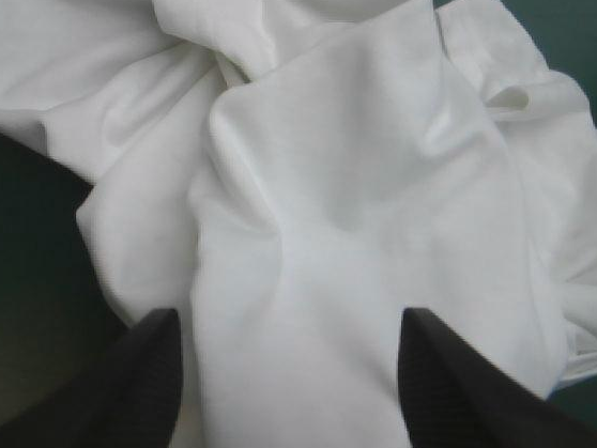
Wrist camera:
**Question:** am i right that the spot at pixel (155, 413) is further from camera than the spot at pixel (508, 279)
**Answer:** nope

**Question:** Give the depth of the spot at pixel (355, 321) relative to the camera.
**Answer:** Maybe 22.5 centimeters.

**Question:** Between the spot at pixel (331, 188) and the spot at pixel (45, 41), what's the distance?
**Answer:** Roughly 13.7 centimeters in a straight line.

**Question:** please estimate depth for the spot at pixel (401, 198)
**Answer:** The depth is 23.1 centimeters.

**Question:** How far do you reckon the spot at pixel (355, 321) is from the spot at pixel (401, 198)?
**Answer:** It comes to 5.7 centimeters.

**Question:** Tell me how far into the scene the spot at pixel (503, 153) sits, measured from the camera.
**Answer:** Depth: 24.1 centimeters.

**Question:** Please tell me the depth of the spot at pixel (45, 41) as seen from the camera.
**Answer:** Looks like 22.3 centimeters.

